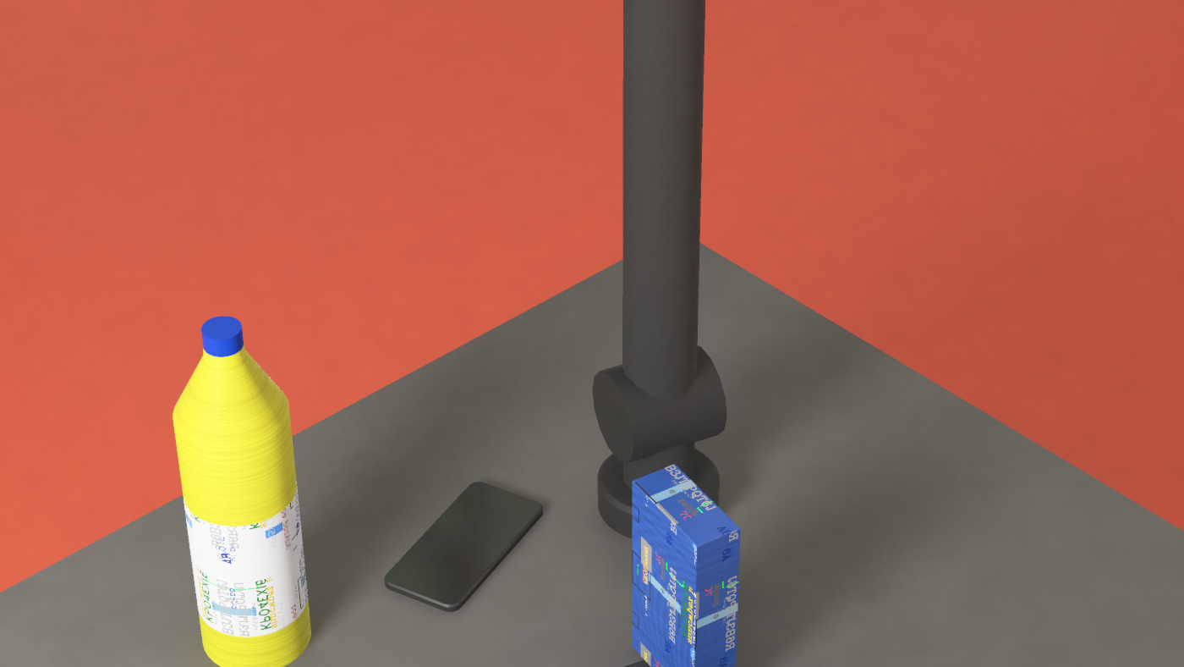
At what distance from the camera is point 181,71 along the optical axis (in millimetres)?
4019

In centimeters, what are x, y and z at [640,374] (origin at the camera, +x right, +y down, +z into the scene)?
(4.0, 3.3, 213.3)

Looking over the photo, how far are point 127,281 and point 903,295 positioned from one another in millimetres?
1057

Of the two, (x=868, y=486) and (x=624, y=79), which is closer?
(x=624, y=79)

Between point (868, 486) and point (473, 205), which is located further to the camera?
point (473, 205)

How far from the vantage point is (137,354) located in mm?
3441

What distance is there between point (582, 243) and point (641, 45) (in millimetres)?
1695

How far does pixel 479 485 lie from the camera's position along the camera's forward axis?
2.262 m

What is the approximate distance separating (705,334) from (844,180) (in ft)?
4.444

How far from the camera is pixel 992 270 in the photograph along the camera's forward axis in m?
3.578

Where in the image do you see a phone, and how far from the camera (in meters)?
[463,547], 2.197 meters

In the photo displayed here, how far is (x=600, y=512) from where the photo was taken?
2.233 meters

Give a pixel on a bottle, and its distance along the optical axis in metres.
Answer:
[242,506], 1.986 metres

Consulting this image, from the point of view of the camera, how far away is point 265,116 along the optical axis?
12.836 feet

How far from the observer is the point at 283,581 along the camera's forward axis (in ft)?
6.722

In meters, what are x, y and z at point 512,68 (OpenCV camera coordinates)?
(-0.123, -0.408, 4.019)

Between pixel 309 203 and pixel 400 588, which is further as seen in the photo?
pixel 309 203

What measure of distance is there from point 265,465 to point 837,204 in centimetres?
185.7

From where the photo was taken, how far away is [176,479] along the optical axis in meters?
3.234
